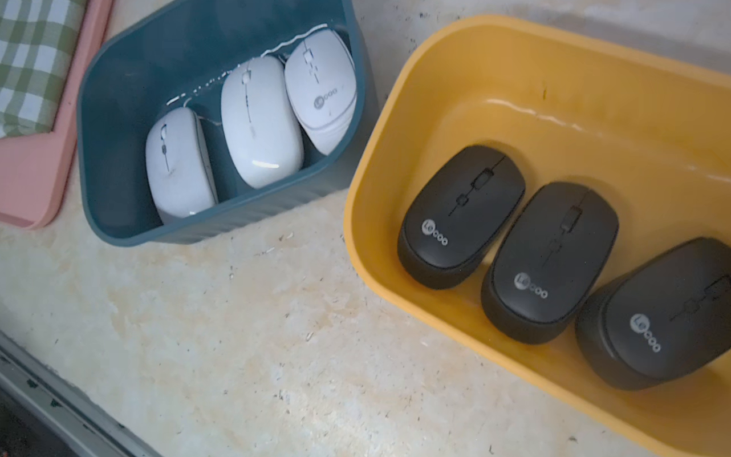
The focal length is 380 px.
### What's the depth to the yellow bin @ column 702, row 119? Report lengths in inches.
roughly 7.3 inches

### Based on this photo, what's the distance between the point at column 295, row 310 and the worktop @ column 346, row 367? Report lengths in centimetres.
roughly 5.9 centimetres

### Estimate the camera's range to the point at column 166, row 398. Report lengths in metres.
roughly 0.350 metres

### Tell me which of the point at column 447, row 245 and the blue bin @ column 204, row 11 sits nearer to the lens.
the point at column 447, row 245

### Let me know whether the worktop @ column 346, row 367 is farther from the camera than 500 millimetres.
nope

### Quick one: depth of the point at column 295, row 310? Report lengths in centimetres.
roughly 31.0 centimetres

